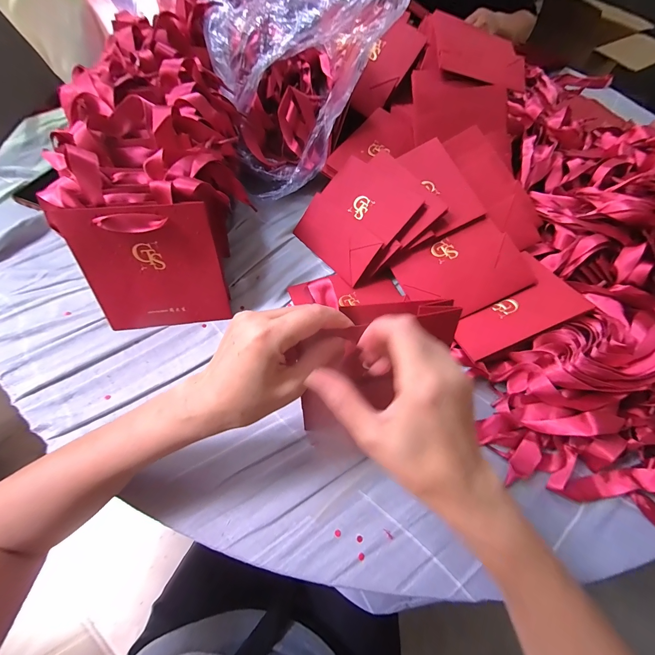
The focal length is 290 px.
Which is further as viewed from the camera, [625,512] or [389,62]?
[389,62]

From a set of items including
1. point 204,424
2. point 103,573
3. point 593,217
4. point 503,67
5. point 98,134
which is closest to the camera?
point 204,424

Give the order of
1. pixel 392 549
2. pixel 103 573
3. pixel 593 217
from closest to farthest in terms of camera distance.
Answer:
1. pixel 392 549
2. pixel 593 217
3. pixel 103 573

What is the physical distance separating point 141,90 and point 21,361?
13.43 inches

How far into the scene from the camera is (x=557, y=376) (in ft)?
1.002

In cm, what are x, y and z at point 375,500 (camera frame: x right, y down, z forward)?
(4.6, 16.7, 28.1)

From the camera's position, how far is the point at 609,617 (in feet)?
4.003

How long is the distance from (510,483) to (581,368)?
135 mm

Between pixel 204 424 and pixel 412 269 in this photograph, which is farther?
pixel 412 269

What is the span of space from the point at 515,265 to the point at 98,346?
508 millimetres

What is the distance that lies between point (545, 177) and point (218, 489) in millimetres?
587

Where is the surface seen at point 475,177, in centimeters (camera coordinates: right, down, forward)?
(19.6, -19.8, 38.6)

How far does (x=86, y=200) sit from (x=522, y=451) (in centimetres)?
50.3

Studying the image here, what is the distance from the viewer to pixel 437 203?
0.366m

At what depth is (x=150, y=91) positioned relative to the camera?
13.90 inches

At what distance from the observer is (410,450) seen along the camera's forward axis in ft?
0.568

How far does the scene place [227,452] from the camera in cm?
29.4

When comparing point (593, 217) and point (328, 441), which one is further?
point (593, 217)

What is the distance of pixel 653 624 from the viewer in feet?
3.612

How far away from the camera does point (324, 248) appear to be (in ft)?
1.379

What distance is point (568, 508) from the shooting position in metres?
0.285

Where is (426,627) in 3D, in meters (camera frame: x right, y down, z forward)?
(0.276, 0.834, 0.814)

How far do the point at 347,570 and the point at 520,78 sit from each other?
2.230ft
